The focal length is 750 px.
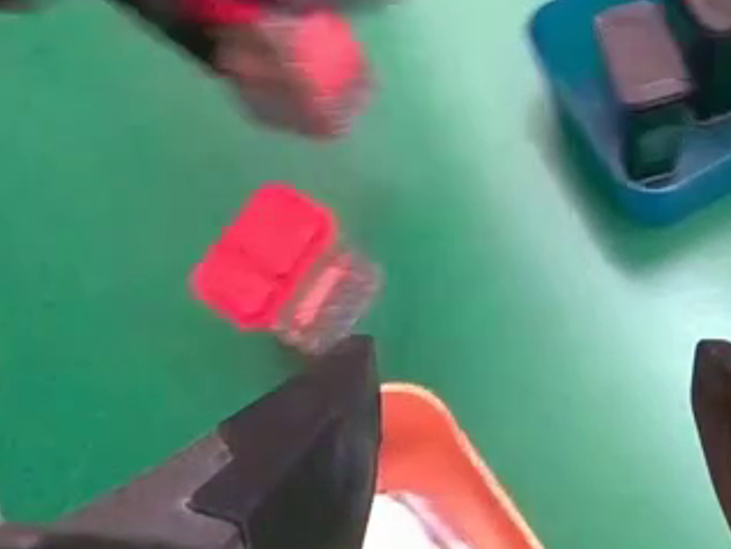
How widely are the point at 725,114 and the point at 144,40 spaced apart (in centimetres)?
40.0

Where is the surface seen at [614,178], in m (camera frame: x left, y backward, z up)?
(-0.123, -0.353, 0.047)

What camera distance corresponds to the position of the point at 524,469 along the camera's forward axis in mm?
367

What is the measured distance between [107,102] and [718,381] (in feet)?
1.707

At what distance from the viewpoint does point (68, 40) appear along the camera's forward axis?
0.577 meters

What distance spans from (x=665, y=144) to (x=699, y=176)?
0.041 m

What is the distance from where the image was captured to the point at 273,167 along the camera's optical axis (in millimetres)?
478

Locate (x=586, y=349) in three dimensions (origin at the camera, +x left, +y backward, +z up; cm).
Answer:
(-11.5, -37.6, -3.9)

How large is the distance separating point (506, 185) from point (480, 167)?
2.0 cm

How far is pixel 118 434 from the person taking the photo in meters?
0.448

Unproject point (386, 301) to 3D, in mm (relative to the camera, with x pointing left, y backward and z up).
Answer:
(-13, -422, -15)

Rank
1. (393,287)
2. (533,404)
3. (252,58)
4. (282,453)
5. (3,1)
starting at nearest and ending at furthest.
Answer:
(282,453)
(3,1)
(252,58)
(533,404)
(393,287)

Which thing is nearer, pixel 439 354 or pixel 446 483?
pixel 446 483

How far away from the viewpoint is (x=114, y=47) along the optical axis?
559 mm

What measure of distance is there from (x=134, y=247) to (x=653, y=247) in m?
0.315

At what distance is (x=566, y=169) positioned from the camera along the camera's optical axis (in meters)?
0.413

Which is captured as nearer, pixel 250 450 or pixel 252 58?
pixel 250 450

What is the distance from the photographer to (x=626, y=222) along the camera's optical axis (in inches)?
15.41

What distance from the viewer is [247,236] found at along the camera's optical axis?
0.366 m

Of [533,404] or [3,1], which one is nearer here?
[3,1]

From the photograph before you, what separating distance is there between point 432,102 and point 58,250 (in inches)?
10.15

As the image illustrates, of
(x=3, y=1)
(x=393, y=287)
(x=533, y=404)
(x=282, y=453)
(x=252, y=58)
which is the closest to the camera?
(x=282, y=453)

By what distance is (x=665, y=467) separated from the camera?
34.5 cm
